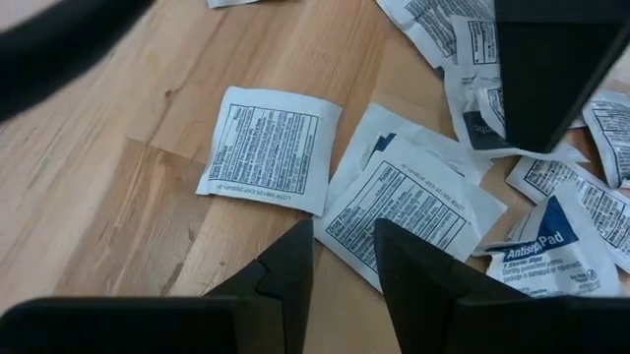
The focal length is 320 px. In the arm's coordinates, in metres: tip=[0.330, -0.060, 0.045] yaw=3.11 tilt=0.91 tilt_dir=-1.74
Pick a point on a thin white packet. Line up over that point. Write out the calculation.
Thin white packet: at (606, 109)
Going straight down, the gripper lands at: (345, 236)
Gap right in the picture ≈ 0.125 m
Gap up in the picture ≈ 0.065 m
Picture right, in the arm's axes = (cos(yaw), sin(yaw)) = (cos(3.11), sin(3.11)) = (-1.000, 0.032)
Picture up, in the arm's axes = (-sin(yaw), cos(yaw)) = (-0.032, -1.000)
Move = gap right × picture right + gap up × picture up = 0.125 × (-1.000, 0.032) + 0.065 × (-0.032, -1.000) = (-0.127, -0.061) m
New position = tip + move = (0.330, -0.060) + (-0.127, -0.061) = (0.203, -0.121) m
Distance to move = √((-0.127)² + (-0.061)²) = 0.141 m
Lined up before the move (within 0.02 m)? 0.141 ≥ 0.02, so no
